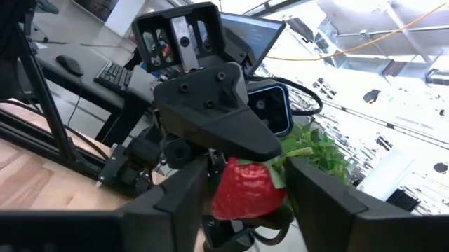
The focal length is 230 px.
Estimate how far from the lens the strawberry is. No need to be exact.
approx. 100 mm
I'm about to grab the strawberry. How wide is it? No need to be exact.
approx. 29 mm
